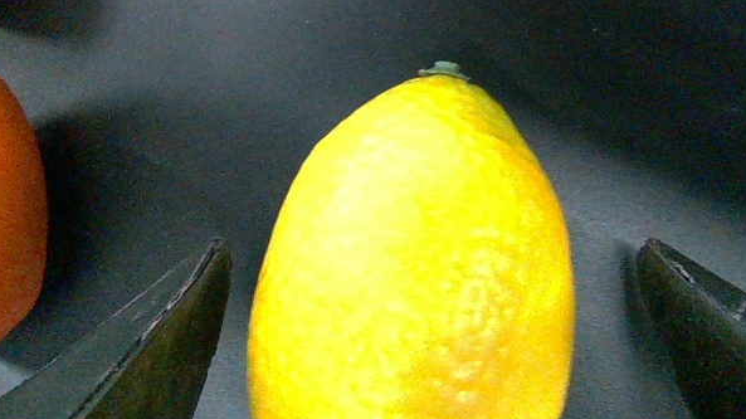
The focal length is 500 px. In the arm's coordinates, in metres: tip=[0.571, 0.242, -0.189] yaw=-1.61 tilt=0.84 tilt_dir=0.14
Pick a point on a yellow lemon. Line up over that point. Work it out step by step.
Yellow lemon: pixel (414, 266)
Going straight down, the gripper lands at: (427, 258)
Gap right in the image ≈ 0.002 m
Gap up in the image ≈ -0.003 m
Image right, in the arm's axes = (cos(yaw), sin(yaw)) = (cos(-1.61), sin(-1.61)) = (-0.039, -0.999)
Image up, in the arm's axes = (-sin(yaw), cos(yaw)) = (0.999, -0.039)
Move = gap right × image right + gap up × image up = 0.002 × (-0.039, -0.999) + (-0.003) × (0.999, -0.039) = (-0.003, -0.002) m
Target = tip + move = (0.571, 0.242) + (-0.003, -0.002) = (0.568, 0.240) m
Length of the move = √((-0.003)² + (-0.002)²) = 0.004 m
Lined up before the move (within 0.02 m)? 0.004 < 0.02, so yes
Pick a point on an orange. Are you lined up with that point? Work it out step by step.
Orange: pixel (5, 203)
Going straight down, the gripper lands at: (427, 258)
Gap right in the image ≈ -0.092 m
Gap up in the image ≈ 0.011 m
Image right, in the arm's axes = (cos(yaw), sin(yaw)) = (cos(-1.61), sin(-1.61)) = (-0.039, -0.999)
Image up, in the arm's axes = (-sin(yaw), cos(yaw)) = (0.999, -0.039)
Move = gap right × image right + gap up × image up = -0.092 × (-0.039, -0.999) + 0.011 × (0.999, -0.039) = (0.015, 0.091) m
Target = tip + move = (0.571, 0.242) + (0.015, 0.091) = (0.586, 0.333) m
Length of the move = √(0.015² + 0.091²) = 0.092 m
Lined up (within 0.02 m)? 0.092 ≥ 0.02, so no
